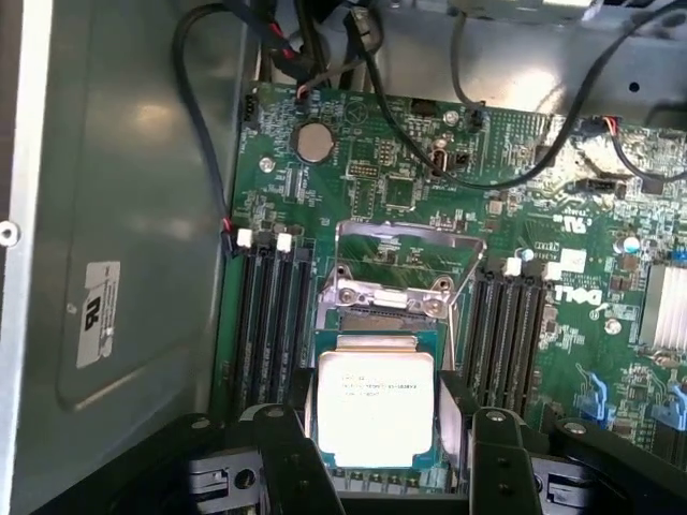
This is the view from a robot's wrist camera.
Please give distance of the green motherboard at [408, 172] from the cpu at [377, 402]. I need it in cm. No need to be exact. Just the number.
13
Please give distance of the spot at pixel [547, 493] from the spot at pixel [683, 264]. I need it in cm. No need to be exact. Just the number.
19
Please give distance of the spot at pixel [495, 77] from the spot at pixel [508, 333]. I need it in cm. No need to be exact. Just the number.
14
